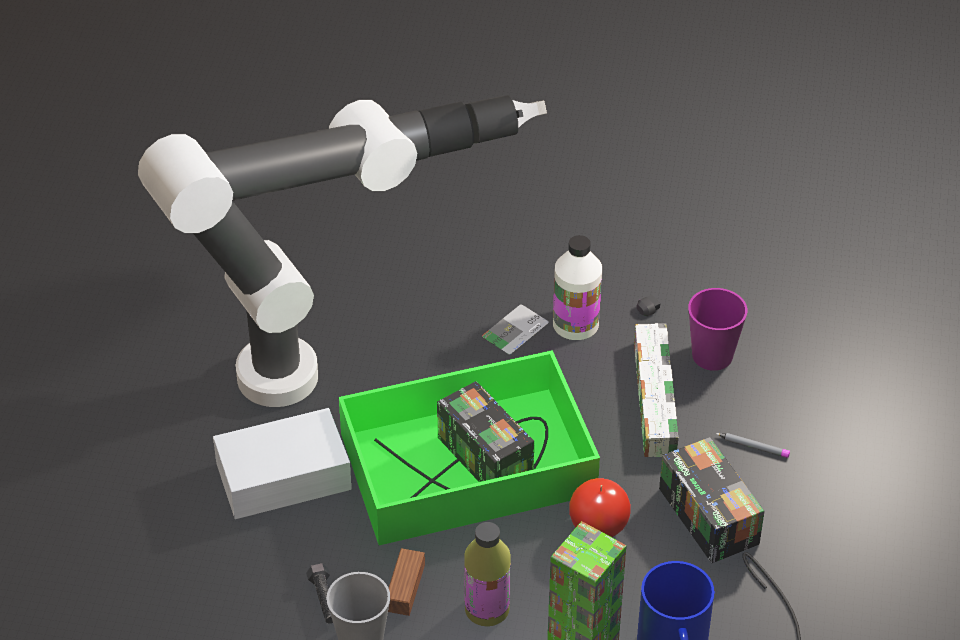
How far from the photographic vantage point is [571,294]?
301.5cm

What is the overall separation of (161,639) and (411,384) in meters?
0.482

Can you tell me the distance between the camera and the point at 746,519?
276.8 cm

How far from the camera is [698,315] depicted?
303.3 cm

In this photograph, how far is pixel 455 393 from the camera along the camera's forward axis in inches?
114.02

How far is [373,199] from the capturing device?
328.3 cm

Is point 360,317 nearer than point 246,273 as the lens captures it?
No

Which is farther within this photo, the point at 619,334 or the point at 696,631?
the point at 619,334

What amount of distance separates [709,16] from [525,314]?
758 mm

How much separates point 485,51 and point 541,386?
0.751m

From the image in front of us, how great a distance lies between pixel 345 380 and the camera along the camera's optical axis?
3.024 m

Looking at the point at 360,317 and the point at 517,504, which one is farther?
the point at 360,317

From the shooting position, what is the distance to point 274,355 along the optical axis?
9.663 feet

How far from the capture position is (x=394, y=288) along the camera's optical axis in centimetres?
315.0

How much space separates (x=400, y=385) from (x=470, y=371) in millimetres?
97

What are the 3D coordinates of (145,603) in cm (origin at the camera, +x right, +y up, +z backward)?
(-42.4, -36.0, -275.7)

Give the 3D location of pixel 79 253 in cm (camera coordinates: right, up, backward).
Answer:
(-59.0, 9.8, -320.0)
